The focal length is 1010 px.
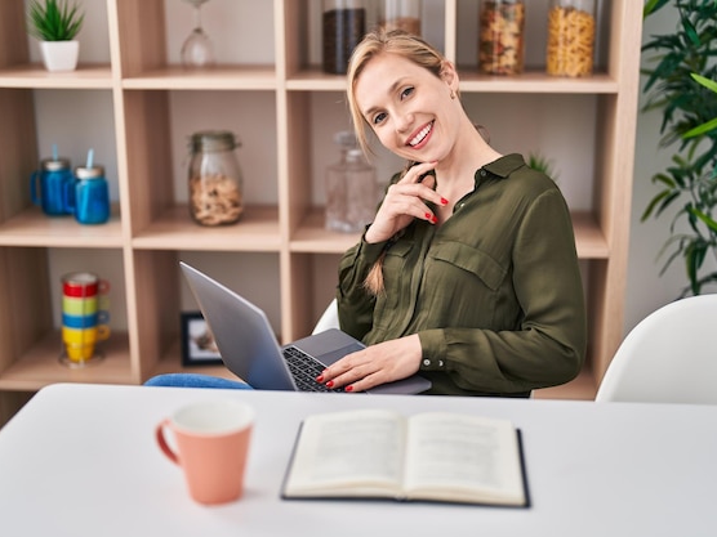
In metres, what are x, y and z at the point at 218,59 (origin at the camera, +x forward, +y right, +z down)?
(2.90, -0.40, -0.60)

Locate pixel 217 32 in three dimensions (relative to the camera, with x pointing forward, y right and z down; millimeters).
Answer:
(2886, -403, -673)

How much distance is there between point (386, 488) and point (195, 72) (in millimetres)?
1873

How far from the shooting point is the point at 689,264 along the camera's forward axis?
2700mm

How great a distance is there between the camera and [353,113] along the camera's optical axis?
5.95 feet

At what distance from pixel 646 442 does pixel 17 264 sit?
7.15 feet

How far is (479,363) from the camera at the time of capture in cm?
164

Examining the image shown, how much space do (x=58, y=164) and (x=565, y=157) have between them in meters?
1.43

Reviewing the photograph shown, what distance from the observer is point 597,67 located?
2.75 m

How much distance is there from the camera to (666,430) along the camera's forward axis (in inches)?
48.9

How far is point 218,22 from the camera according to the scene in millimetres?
2878

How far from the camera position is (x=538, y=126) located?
285 cm

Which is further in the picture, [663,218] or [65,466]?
[663,218]

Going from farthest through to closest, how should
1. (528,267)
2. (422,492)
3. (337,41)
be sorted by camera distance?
(337,41), (528,267), (422,492)

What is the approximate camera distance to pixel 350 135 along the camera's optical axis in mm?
2746

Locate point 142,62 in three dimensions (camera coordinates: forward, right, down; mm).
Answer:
(2720, -580, -554)

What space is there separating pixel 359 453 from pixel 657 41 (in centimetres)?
184

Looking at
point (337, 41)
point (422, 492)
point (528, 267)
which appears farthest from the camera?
point (337, 41)

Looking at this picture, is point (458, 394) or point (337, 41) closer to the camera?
point (458, 394)

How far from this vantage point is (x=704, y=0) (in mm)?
2491

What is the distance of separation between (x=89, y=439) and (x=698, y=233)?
6.33 ft

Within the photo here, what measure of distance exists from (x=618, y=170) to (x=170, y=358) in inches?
54.3
